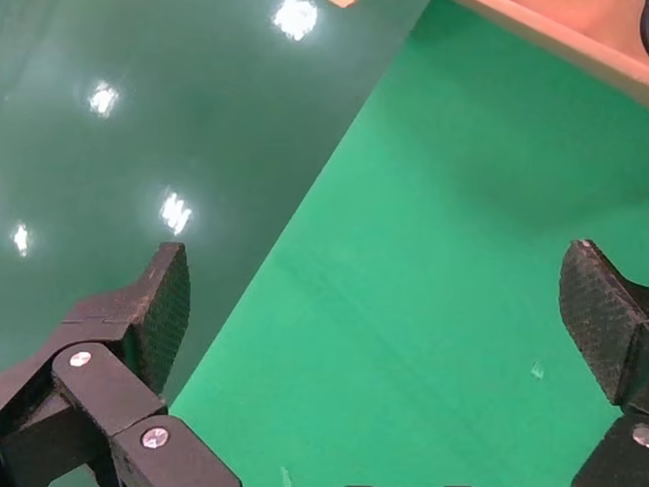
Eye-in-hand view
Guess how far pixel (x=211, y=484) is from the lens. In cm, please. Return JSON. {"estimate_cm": 7.8}
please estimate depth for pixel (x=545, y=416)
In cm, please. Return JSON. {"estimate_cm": 29.9}
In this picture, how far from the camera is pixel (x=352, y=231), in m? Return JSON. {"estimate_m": 0.381}
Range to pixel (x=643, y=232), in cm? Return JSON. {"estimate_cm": 27.5}
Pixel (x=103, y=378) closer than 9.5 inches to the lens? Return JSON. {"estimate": true}
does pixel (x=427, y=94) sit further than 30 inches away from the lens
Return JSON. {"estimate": false}
